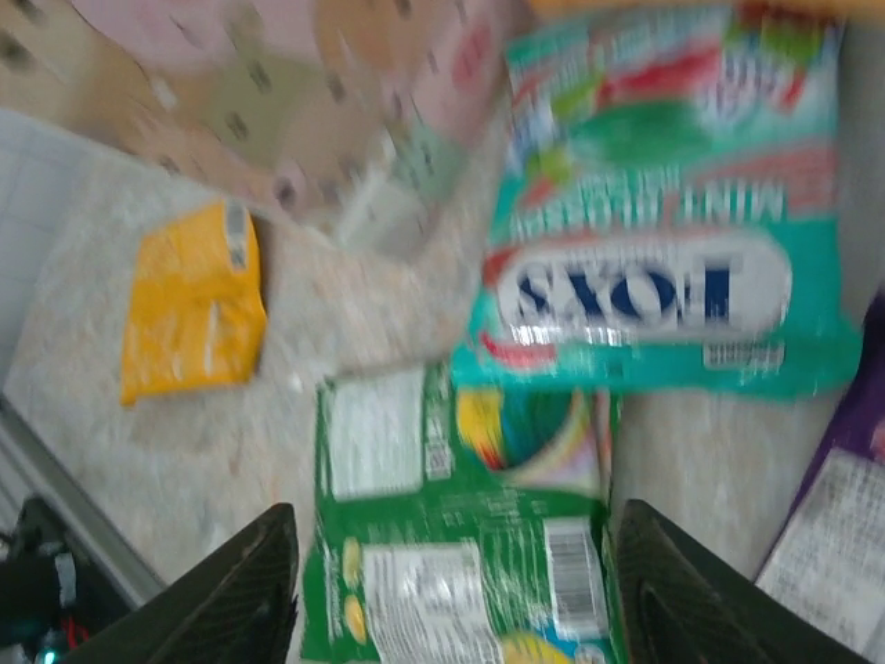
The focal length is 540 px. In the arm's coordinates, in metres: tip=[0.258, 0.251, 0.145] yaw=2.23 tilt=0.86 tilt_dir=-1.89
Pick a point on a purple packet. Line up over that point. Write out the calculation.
Purple packet: at (822, 570)
Spot straight below the gripper: (651, 492)
Error right in the image ≈ 0.050 m
Error up in the image ≈ -0.019 m
Image right, in the arm's axes = (cos(yaw), sin(yaw)) = (cos(2.23), sin(2.23)) = (-0.612, 0.790)
Image up, in the arm's axes = (-sin(yaw), cos(yaw)) = (-0.790, -0.612)
Move = error right · image right + error up · image up = 0.050 · (-0.612, 0.790) + (-0.019) · (-0.790, -0.612) = (-0.016, 0.051) m
New position = tip + move = (0.258, 0.251) + (-0.016, 0.051) = (0.242, 0.302) m
Distance to move = √((-0.016)² + 0.051²) = 0.053 m
Lined up before the move (within 0.02 m)? 0.053 ≥ 0.02, so no
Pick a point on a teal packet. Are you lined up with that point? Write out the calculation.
Teal packet: at (661, 255)
Spot straight below the gripper: (651, 492)
Error right in the image ≈ 0.019 m
Error up in the image ≈ 0.077 m
Image right, in the arm's axes = (cos(yaw), sin(yaw)) = (cos(2.23), sin(2.23)) = (-0.612, 0.790)
Image up, in the arm's axes = (-sin(yaw), cos(yaw)) = (-0.790, -0.612)
Move = error right · image right + error up · image up = 0.019 · (-0.612, 0.790) + 0.077 · (-0.790, -0.612) = (-0.072, -0.032) m
New position = tip + move = (0.258, 0.251) + (-0.072, -0.032) = (0.186, 0.219) m
Distance to move = √((-0.072)² + (-0.032)²) = 0.079 m
Lined up (within 0.02 m)? 0.079 ≥ 0.02, so no
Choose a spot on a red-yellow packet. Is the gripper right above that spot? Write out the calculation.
Red-yellow packet: at (198, 318)
Spot straight below the gripper: (651, 492)
Error right in the image ≈ -0.269 m
Error up in the image ≈ 0.100 m
Image right, in the arm's axes = (cos(yaw), sin(yaw)) = (cos(2.23), sin(2.23)) = (-0.612, 0.790)
Image up, in the arm's axes = (-sin(yaw), cos(yaw)) = (-0.790, -0.612)
Move = error right · image right + error up · image up = -0.269 · (-0.612, 0.790) + 0.100 · (-0.790, -0.612) = (0.086, -0.274) m
New position = tip + move = (0.258, 0.251) + (0.086, -0.274) = (0.344, -0.023) m
Distance to move = √(0.086² + (-0.274)²) = 0.287 m
Lined up (within 0.02 m)? 0.287 ≥ 0.02, so no
